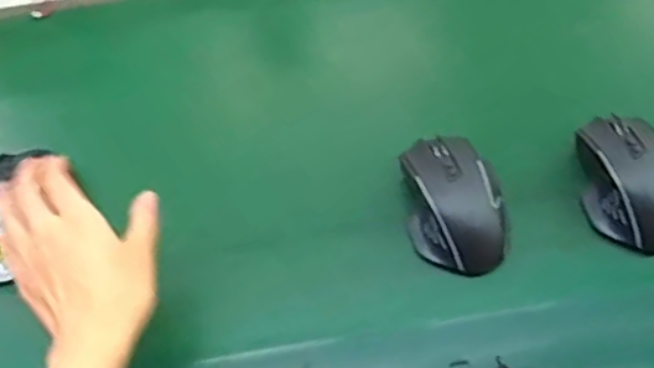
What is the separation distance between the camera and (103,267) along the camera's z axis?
444 millimetres

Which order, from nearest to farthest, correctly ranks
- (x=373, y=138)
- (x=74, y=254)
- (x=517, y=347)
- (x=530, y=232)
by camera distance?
(x=74, y=254), (x=517, y=347), (x=530, y=232), (x=373, y=138)

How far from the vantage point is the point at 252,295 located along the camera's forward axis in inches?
35.37

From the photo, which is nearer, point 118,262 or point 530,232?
point 118,262

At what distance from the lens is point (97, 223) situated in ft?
1.517

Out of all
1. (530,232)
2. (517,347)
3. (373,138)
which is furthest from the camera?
(373,138)

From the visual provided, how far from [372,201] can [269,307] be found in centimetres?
18.8

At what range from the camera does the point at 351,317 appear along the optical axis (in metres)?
0.887

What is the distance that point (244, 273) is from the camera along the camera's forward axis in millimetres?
901

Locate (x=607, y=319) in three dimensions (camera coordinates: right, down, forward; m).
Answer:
(0.203, 0.098, 0.514)

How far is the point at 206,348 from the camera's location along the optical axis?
35.06 inches

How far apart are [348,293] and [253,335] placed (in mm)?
130

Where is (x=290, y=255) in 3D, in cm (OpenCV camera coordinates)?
(-4.5, 9.0, 89.2)

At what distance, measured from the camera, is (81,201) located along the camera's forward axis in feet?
1.535

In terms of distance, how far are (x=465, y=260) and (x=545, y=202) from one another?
11.2cm

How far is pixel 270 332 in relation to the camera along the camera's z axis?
0.896 metres

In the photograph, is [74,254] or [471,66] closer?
[74,254]

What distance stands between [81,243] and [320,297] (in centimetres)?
47.6

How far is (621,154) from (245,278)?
50.2cm

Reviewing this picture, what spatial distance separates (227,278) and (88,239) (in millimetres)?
458

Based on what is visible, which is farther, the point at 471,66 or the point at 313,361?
the point at 471,66

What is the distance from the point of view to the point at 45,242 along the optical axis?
1.497ft

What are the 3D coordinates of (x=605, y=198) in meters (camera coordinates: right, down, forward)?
(0.211, 0.012, 0.543)
